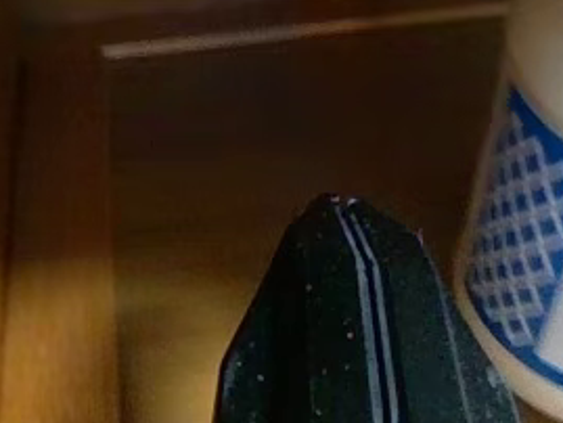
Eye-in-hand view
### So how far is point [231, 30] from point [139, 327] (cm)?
I get 12.6 cm.

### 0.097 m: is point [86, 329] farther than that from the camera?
Yes.

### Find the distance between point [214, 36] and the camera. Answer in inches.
Point [214, 36] sits about 10.3 in away.

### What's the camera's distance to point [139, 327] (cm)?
That's 16.6 cm.

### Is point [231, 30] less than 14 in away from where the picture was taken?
Yes.

